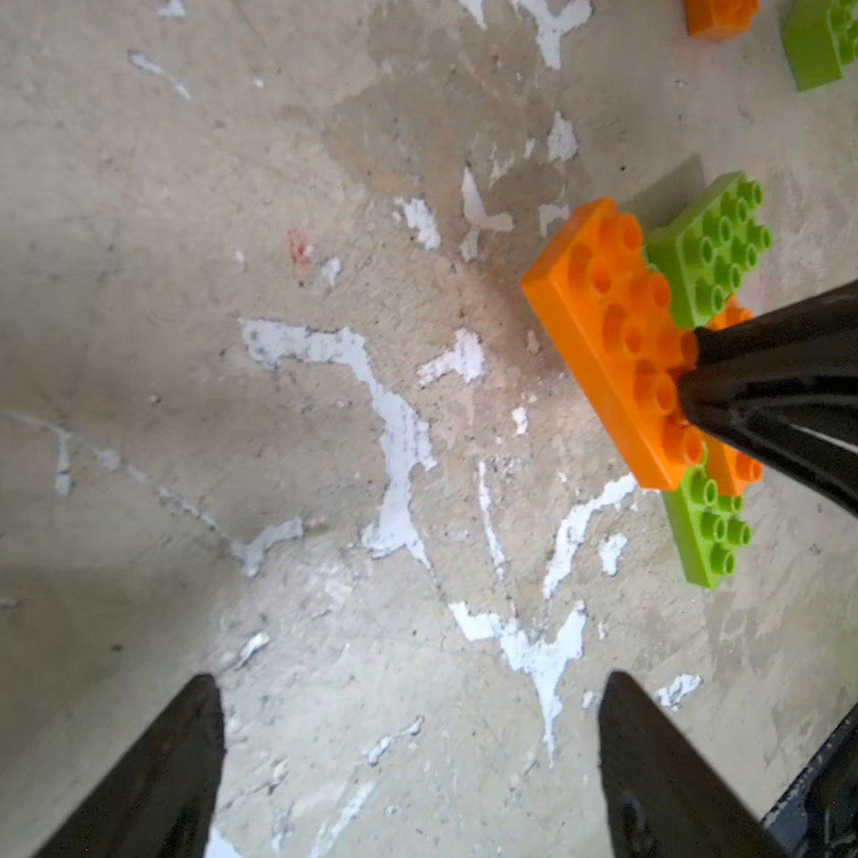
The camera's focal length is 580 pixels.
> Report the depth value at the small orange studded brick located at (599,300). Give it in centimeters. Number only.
13.1
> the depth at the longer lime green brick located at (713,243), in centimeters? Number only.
18.7
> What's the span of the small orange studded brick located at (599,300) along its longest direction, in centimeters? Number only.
6.5
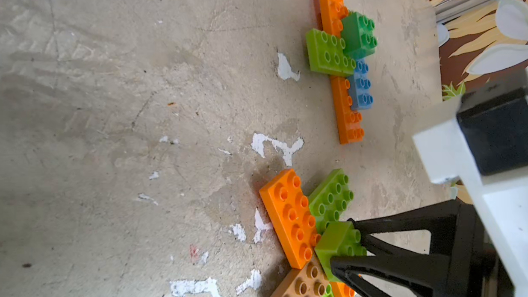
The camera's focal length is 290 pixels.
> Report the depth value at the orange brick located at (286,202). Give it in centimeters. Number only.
20.4
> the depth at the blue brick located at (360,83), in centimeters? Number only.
29.9
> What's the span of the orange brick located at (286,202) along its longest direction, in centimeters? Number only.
6.5
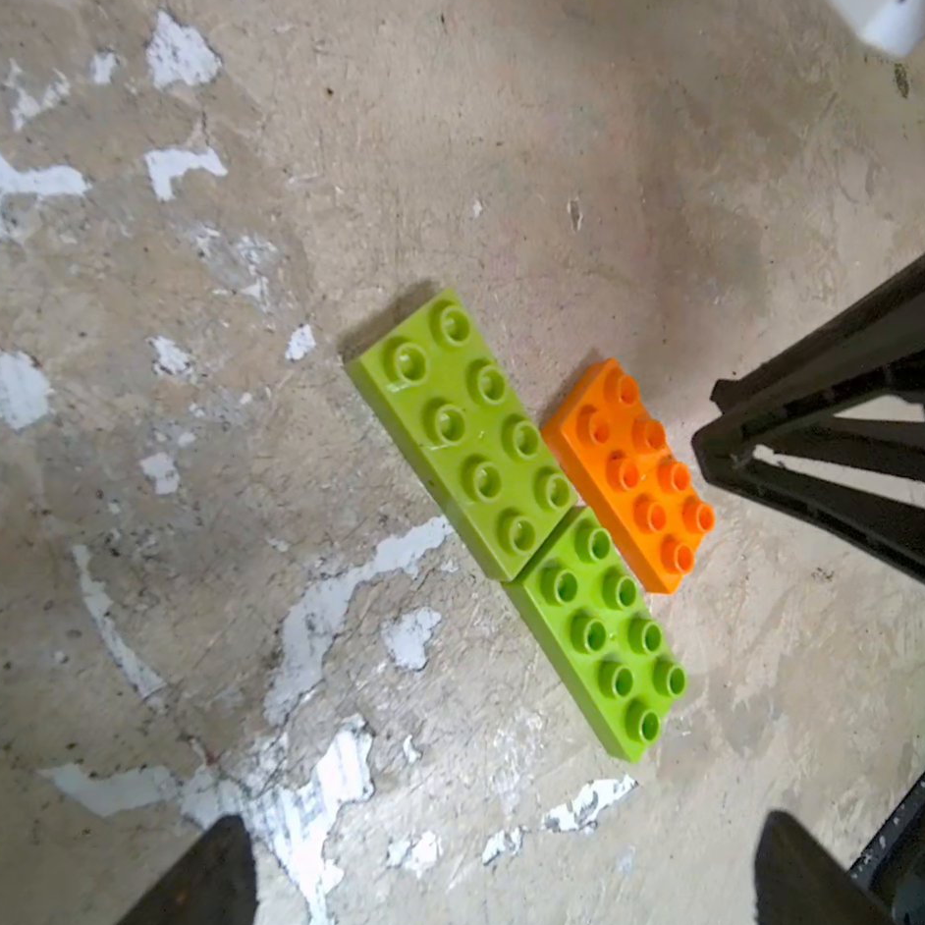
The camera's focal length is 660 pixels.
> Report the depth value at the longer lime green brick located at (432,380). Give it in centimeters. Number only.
15.6
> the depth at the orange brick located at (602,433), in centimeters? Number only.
19.1
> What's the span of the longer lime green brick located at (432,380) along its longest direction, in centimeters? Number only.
6.2
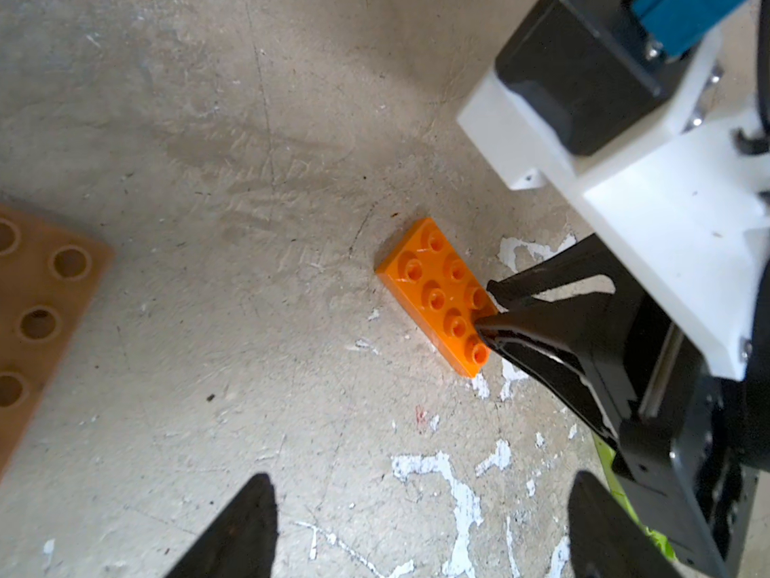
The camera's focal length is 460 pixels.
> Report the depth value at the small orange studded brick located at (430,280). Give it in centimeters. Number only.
19.1
